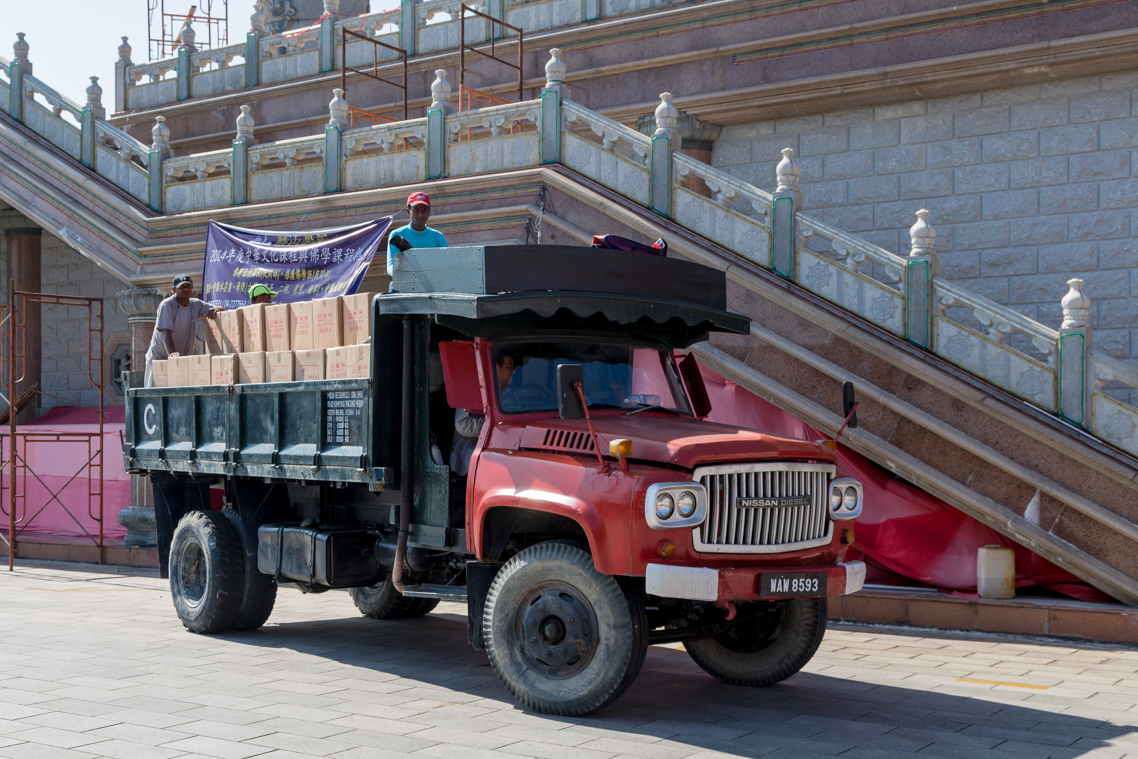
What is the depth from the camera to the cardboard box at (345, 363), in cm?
846.1
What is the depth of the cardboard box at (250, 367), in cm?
954.7
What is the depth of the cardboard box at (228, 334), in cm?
1000.8
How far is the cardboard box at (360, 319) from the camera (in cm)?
856.2
